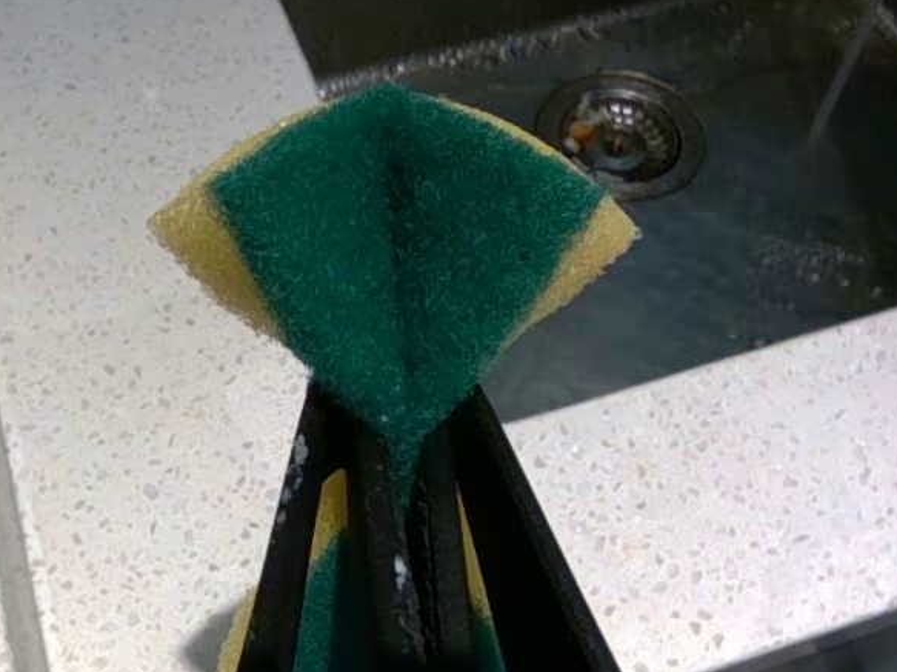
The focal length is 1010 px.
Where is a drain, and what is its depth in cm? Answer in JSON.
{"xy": [620, 123], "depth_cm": 70.9}
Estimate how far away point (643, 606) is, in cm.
32.4
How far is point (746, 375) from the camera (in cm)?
36.2
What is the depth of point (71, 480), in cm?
34.6
